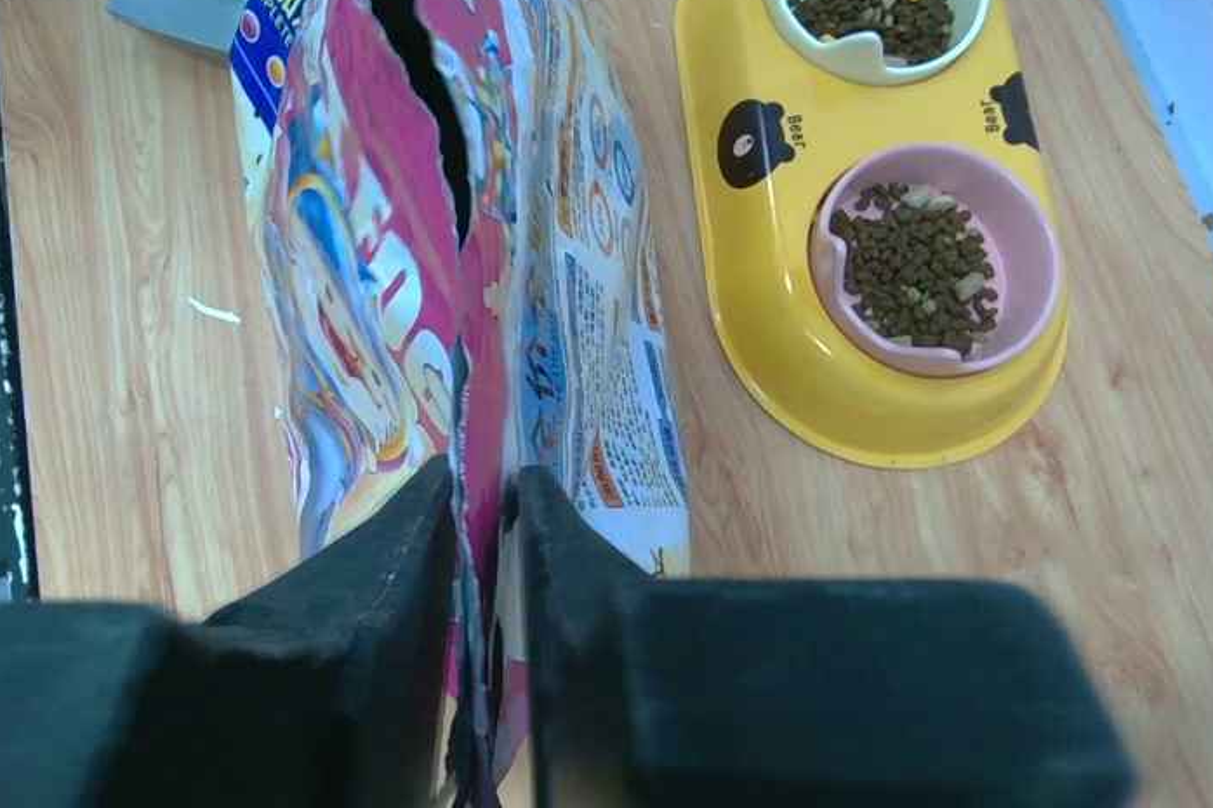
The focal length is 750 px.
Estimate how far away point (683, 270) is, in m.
0.439
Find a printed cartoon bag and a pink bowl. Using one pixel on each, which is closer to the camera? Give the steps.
Printed cartoon bag: pixel (435, 125), depth ≈ 15.9 cm
Pink bowl: pixel (941, 165), depth ≈ 40.6 cm
Comparison: 15.9 < 40.6
Closer: printed cartoon bag
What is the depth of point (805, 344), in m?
0.391
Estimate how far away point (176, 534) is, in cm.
39.9
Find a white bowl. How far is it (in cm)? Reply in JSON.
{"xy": [848, 56], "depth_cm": 40.5}
